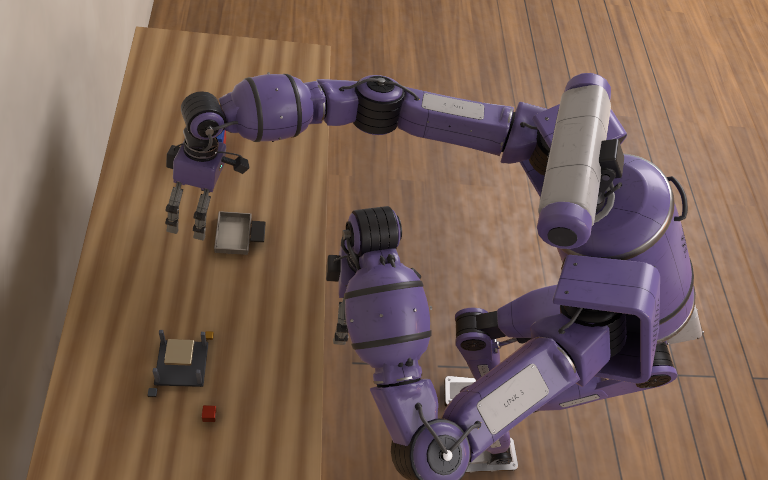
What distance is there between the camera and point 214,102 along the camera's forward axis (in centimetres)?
129.2

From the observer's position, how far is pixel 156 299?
4.674ft

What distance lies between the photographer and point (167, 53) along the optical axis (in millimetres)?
1793

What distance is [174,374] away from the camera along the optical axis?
1.34 meters

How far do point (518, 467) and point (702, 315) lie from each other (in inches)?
37.46

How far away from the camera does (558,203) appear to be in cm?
105.6

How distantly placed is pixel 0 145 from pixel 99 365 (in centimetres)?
55.1

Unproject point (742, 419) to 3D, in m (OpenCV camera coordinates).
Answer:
(1.200, 0.601, 2.387)

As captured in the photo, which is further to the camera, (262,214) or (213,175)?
(262,214)

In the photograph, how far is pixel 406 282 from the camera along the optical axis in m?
1.02

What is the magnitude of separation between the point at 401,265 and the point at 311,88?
0.48 m

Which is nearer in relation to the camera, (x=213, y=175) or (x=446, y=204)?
(x=213, y=175)

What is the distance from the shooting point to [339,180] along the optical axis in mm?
2676

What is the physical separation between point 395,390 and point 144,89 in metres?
1.08

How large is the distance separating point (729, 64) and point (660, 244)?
264.7 centimetres

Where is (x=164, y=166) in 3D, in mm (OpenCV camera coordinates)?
(-493, -165, 1604)

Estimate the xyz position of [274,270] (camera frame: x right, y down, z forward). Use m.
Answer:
(-0.230, 0.064, 1.502)

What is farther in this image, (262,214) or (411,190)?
(411,190)

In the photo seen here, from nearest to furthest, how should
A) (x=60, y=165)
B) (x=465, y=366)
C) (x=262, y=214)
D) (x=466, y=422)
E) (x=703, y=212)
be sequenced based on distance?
(x=466, y=422) < (x=262, y=214) < (x=60, y=165) < (x=465, y=366) < (x=703, y=212)

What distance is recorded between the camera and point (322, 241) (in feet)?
5.12

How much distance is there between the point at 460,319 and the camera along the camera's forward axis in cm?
188.3

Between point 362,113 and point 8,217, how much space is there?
2.764 feet

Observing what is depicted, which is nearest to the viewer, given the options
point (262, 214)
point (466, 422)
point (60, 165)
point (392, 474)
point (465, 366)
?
point (466, 422)
